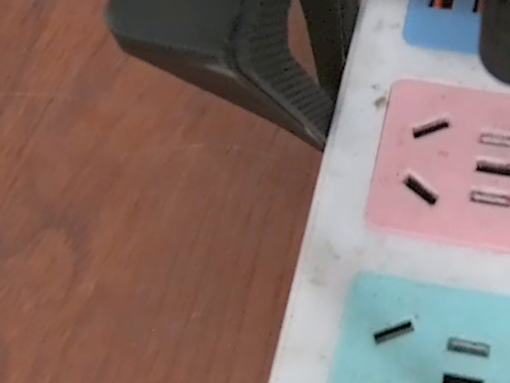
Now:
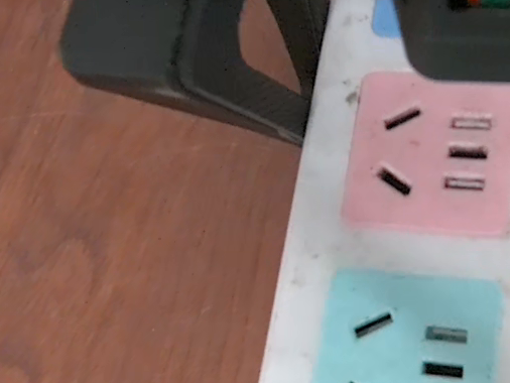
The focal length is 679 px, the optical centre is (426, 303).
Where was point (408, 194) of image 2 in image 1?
[434, 203]
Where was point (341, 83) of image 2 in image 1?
[369, 86]
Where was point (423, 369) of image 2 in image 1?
[443, 380]
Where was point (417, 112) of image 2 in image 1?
[446, 123]
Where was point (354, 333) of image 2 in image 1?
[373, 338]
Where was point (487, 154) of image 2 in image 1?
out of view
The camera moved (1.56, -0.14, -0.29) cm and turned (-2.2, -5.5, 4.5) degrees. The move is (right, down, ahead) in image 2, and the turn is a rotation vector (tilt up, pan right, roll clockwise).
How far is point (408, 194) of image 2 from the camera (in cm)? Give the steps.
Same point in image 1: (434, 203)
Lens distortion: small, but non-square pixels can throw off triangulation
Depth by eye ≈ 13.1 cm
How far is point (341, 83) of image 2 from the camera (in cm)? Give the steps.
Same point in image 1: (369, 86)
Lens distortion: small, but non-square pixels can throw off triangulation
Depth by eye ≈ 13.9 cm
